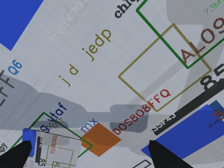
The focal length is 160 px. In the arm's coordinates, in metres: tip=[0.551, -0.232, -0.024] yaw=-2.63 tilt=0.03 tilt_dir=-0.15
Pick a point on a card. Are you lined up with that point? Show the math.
Card: at (49, 161)
Where the gripper would land: (91, 131)
Error right in the image ≈ -0.043 m
Error up in the image ≈ -0.039 m
Image right, in the arm's axes = (cos(yaw), sin(yaw)) = (cos(-2.63), sin(-2.63)) = (-0.872, -0.490)
Image up, in the arm's axes = (-sin(yaw), cos(yaw)) = (0.490, -0.872)
Move = error right × image right + error up × image up = -0.043 × (-0.872, -0.490) + (-0.039) × (0.490, -0.872) = (0.018, 0.055) m
Target = tip + move = (0.551, -0.232) + (0.018, 0.055) = (0.569, -0.177) m
Length of the move = √(0.018² + 0.055²) = 0.058 m
Lined up (within 0.02 m)? 0.058 ≥ 0.02, so no
